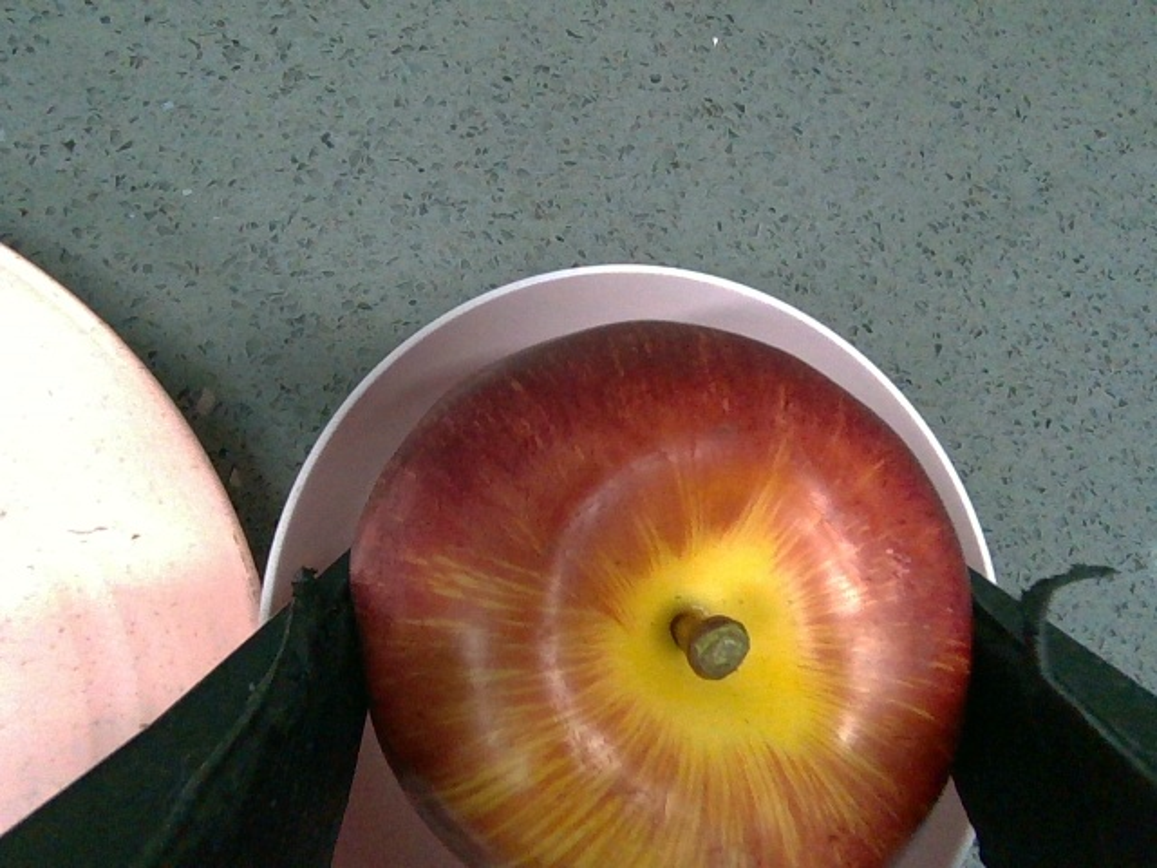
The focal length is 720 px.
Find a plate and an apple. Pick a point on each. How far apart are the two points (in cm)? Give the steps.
Plate: at (127, 565), depth ≈ 12.7 cm
Apple: at (660, 586), depth ≈ 7.6 cm
Gap across the image ≈ 8.9 cm
Depth gap = 12.7 - 7.6 = 5.1 cm
Straight-line distance = √(gap across the image² + depth gap²) = √(8.9² + 5.1²) = 10.3 cm
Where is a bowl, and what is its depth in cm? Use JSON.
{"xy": [539, 308], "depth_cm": 12.2}
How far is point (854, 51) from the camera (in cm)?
21.4
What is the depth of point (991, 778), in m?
0.083
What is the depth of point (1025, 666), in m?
0.077
